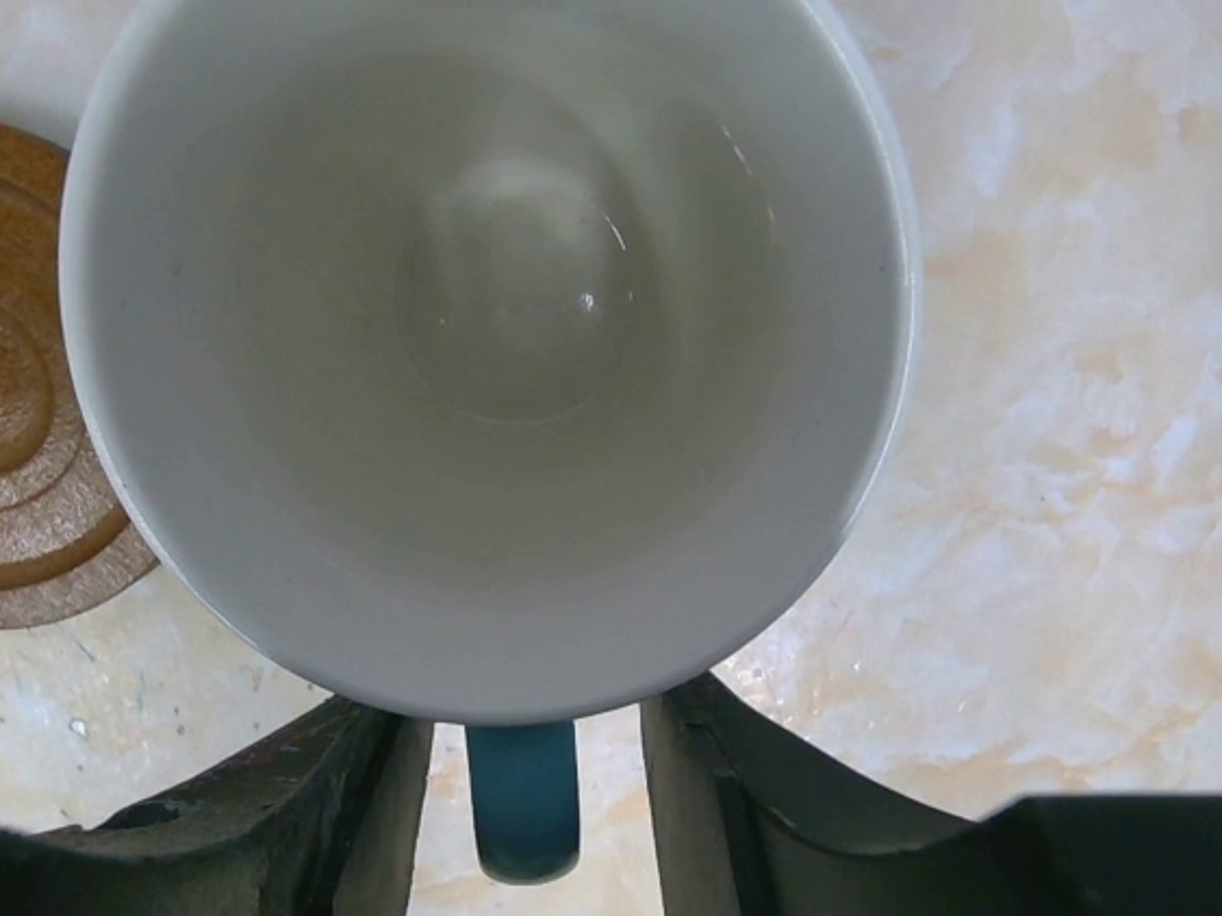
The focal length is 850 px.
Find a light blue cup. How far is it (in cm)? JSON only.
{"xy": [489, 320], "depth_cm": 16.3}
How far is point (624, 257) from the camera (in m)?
0.16
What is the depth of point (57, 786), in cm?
21.7
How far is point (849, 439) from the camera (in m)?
0.09
